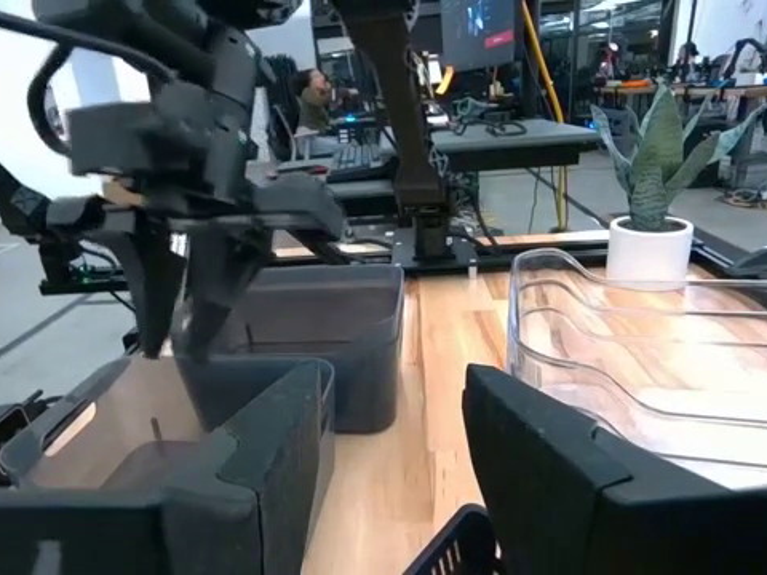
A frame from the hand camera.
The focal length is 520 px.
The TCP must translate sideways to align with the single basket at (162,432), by 17.6 cm left.
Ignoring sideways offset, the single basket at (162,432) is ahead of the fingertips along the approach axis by 28.6 cm.
